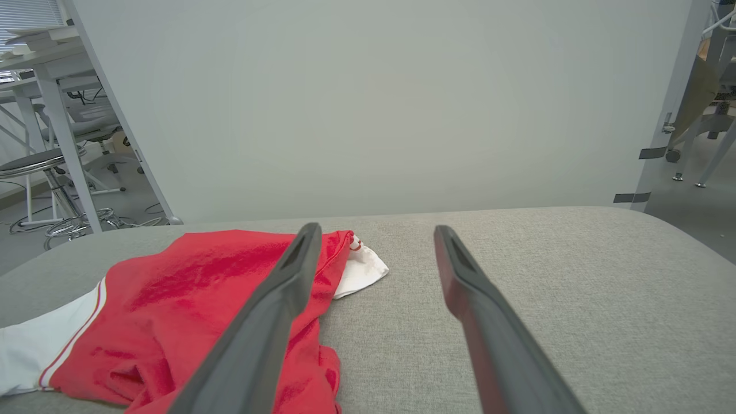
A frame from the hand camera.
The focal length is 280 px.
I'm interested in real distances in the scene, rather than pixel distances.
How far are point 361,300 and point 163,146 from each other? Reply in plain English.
Between point 361,300 and point 163,146, the distance is 74.5 centimeters.
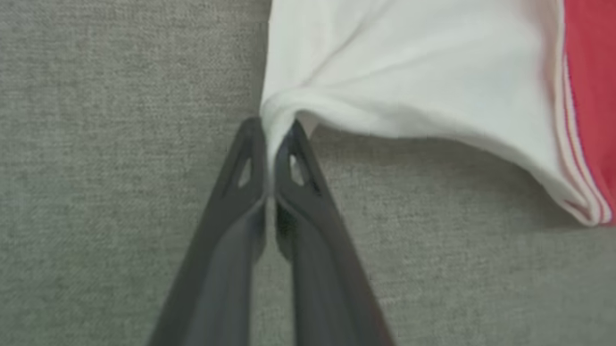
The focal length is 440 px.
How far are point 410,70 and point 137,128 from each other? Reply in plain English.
Between point 410,70 and point 137,128, the distance is 8.0 centimeters.
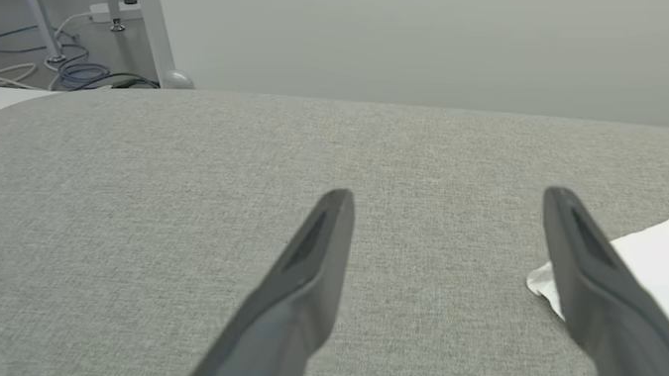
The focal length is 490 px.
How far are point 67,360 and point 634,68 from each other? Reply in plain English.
Between point 67,360 and point 634,68, the distance is 62.6 centimeters.
